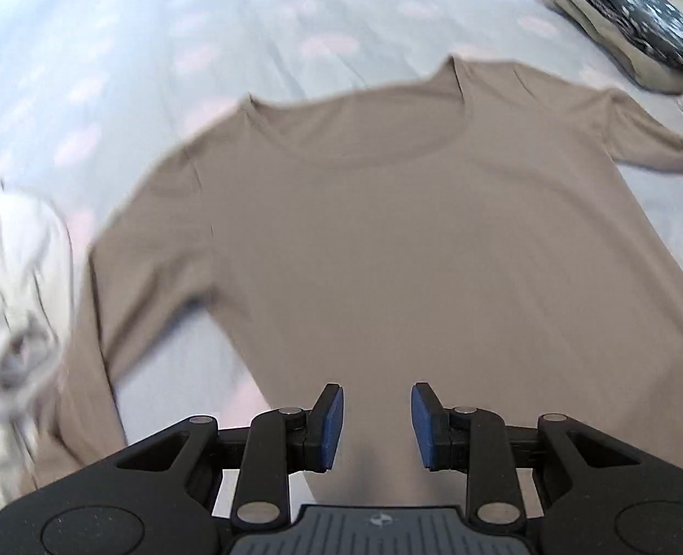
How far is the tan long-sleeved shirt at 405,258 from me, looking through this camera (inches)? Roughly is fine. Number only. -> 12
How far is the grey bedcover at 212,40 from me, looking through this camera (inches)? Roughly is fine. Number only. -> 19
How far is the surface at 308,198 from me, looking through this camera (inches)? Roughly is fine. Number only. -> 13
How far is the surface at 291,50 from me, looking through this camera (inches)? Roughly is fine. Number only. -> 18
How far is the surface at 253,67 from me, looking through this camera (inches)? Roughly is fine. Number only. -> 17
How far is the surface at 401,348 from me, looking through this camera (inches)? Roughly is fine. Number only. -> 10
What is the depth value of the surface at 513,341 (inches)? Roughly is fine. Number only. -> 10
